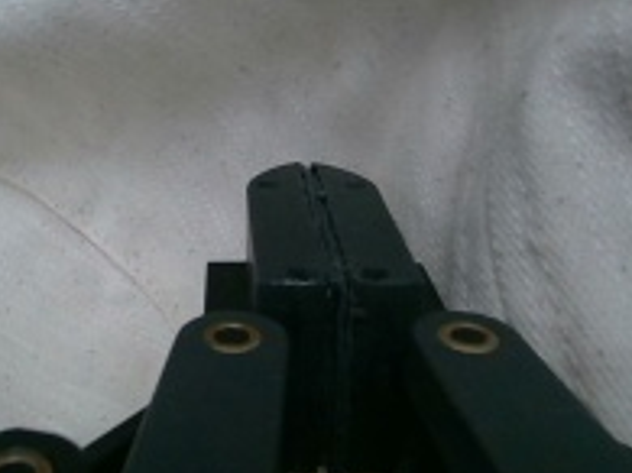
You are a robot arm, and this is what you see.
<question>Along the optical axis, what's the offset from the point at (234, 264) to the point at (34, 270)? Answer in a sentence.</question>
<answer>The point at (34, 270) is farther by 34mm.</answer>
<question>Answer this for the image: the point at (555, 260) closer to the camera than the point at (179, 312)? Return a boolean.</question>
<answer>true</answer>
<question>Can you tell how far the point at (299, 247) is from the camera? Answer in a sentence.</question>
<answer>That's 86mm.</answer>
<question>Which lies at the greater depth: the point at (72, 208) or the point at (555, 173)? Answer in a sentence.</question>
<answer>The point at (72, 208) is more distant.</answer>
